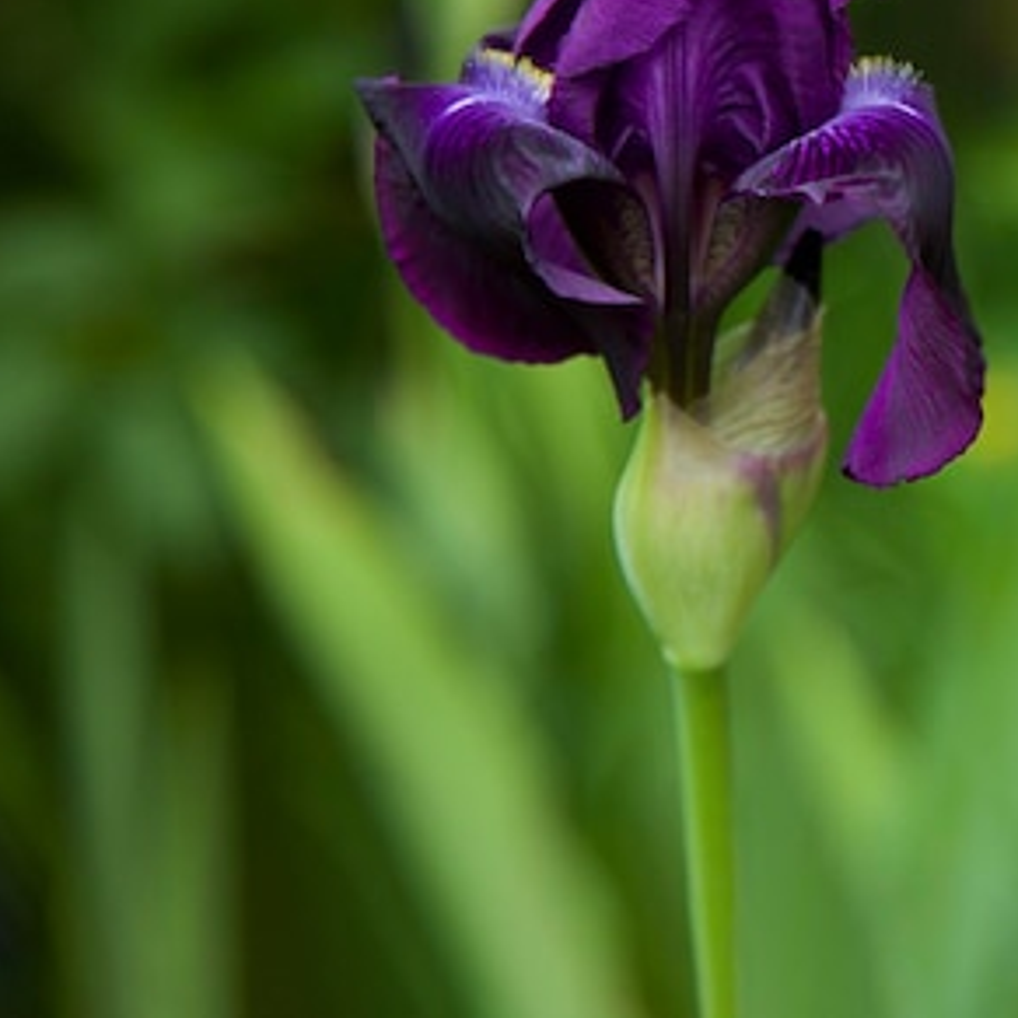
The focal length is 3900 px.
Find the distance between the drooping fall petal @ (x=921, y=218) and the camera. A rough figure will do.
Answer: 51 centimetres
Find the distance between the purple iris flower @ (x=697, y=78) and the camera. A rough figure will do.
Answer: 53 centimetres
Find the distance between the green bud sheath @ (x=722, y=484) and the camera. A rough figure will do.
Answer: 54 centimetres
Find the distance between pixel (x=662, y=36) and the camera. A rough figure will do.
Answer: 52 centimetres
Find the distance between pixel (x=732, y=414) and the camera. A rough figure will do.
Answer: 54 centimetres
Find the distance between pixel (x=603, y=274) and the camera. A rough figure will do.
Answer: 53 centimetres
